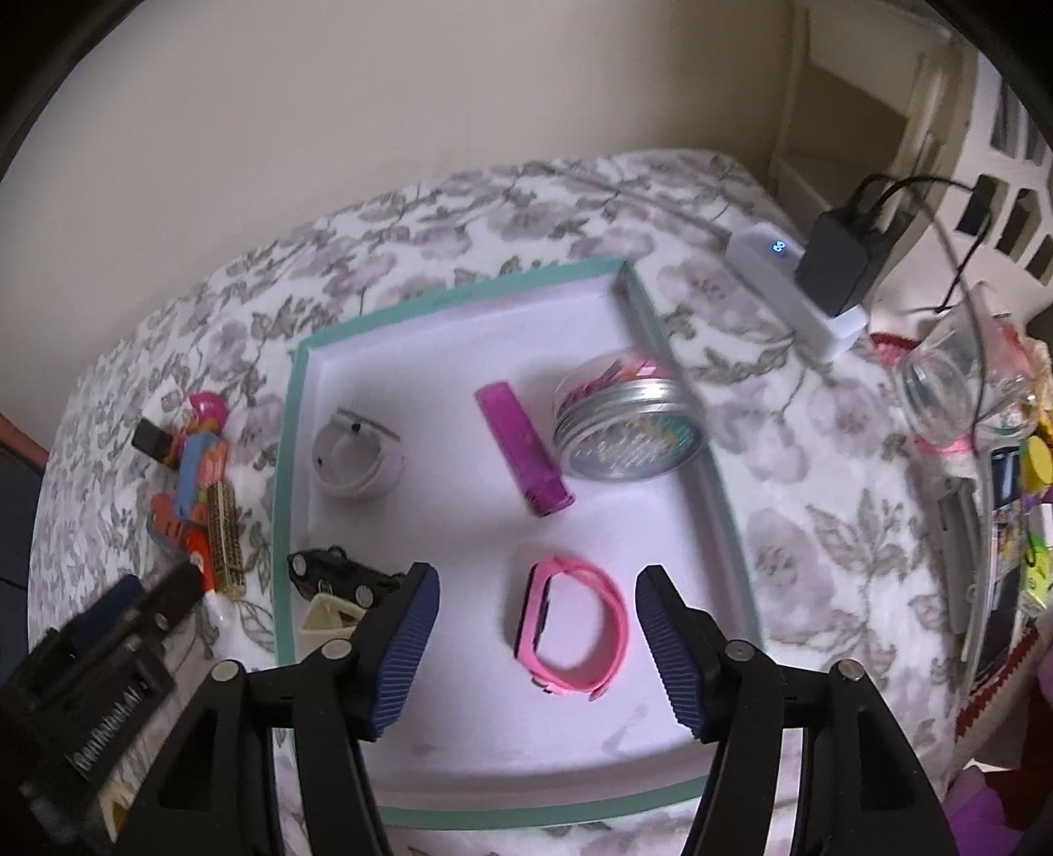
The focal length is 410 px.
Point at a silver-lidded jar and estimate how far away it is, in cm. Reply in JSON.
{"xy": [626, 435], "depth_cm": 16.1}
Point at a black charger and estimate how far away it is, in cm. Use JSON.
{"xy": [843, 257], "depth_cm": 15.8}
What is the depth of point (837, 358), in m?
0.217
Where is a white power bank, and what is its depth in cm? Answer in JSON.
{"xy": [770, 264], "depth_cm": 22.0}
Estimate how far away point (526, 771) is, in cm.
15.3
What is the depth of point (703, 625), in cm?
8.3
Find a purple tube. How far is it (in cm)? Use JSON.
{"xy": [524, 448], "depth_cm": 20.7}
